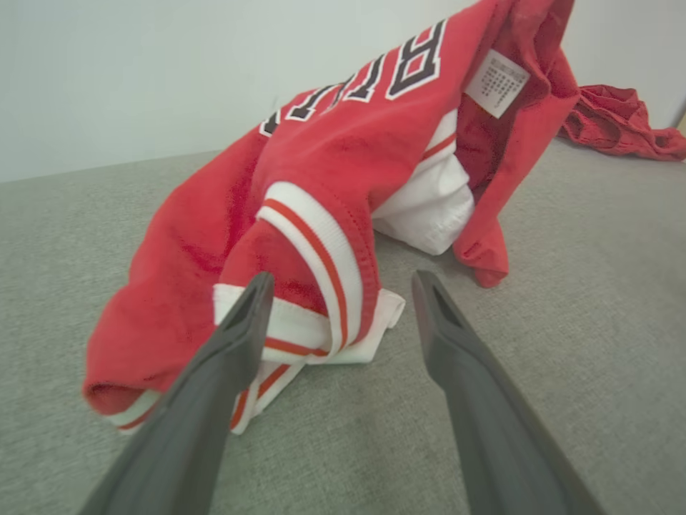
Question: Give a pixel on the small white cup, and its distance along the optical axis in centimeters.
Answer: I don't see the small white cup anywhere in the frame.

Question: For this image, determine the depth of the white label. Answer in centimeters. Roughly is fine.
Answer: 18 centimeters.

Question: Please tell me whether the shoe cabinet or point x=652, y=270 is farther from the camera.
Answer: This photo doesn't show any shoe cabinet.

